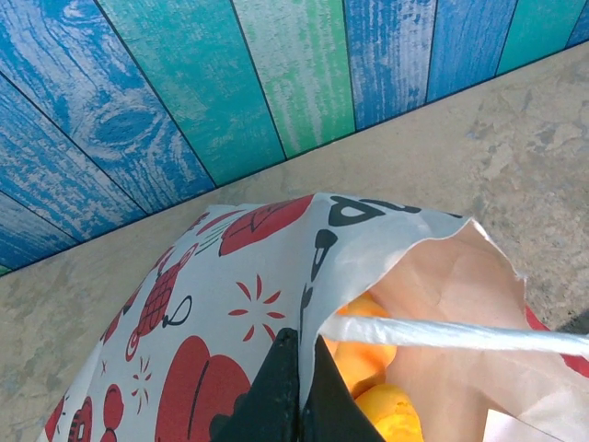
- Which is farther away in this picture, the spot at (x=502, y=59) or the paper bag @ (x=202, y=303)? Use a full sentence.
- When the spot at (x=502, y=59) and the paper bag @ (x=202, y=303) are compared by camera distance, the farther is the spot at (x=502, y=59).
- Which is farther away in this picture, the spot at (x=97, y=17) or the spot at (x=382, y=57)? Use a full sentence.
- When the spot at (x=97, y=17) and the spot at (x=382, y=57) are compared by camera distance, the farther is the spot at (x=382, y=57).
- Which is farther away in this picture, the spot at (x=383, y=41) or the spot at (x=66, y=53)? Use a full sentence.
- When the spot at (x=383, y=41) and the spot at (x=66, y=53) are compared by camera distance, the farther is the spot at (x=383, y=41).
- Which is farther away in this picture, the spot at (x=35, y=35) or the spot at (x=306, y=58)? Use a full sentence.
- When the spot at (x=35, y=35) and the spot at (x=306, y=58) are compared by camera distance, the farther is the spot at (x=306, y=58).
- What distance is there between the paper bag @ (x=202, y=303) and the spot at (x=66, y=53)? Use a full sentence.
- The actual distance between the paper bag @ (x=202, y=303) and the spot at (x=66, y=53) is close to 26.0 cm.
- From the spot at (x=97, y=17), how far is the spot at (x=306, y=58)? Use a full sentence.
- The spot at (x=306, y=58) lies at a distance from the spot at (x=97, y=17) of about 18.2 cm.
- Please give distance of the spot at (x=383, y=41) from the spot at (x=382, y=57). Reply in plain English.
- Straight-line distance, the spot at (x=383, y=41) to the spot at (x=382, y=57): 1.7 cm.
